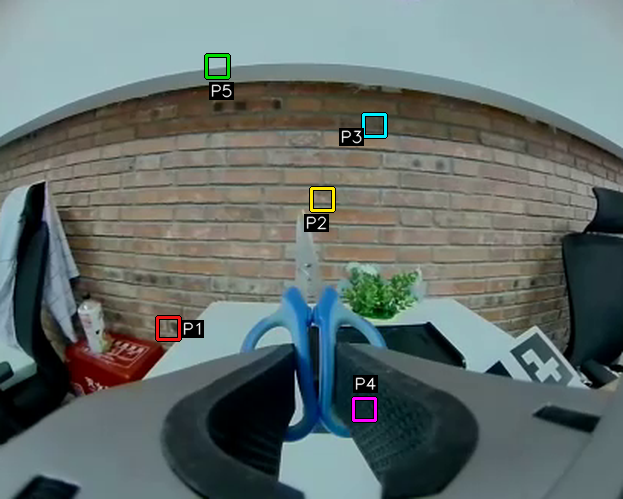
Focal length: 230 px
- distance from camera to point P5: 19.8 inches
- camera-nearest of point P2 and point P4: point P4
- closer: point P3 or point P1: point P3
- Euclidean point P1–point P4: 38.0 inches
